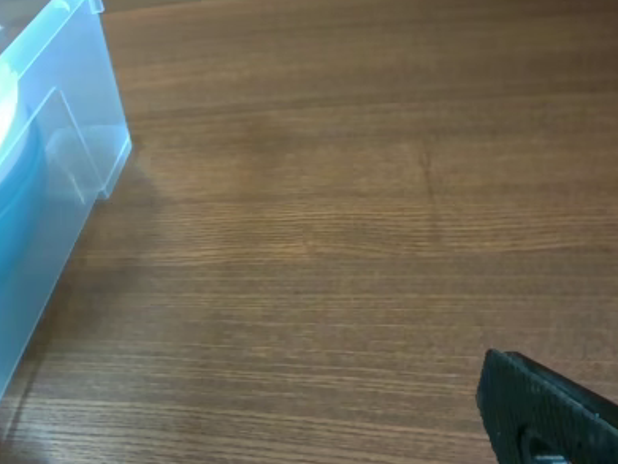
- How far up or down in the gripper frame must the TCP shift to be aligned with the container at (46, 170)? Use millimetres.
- 42 mm down
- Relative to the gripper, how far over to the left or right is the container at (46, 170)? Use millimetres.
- 114 mm left
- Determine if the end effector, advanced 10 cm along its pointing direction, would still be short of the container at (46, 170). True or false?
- True
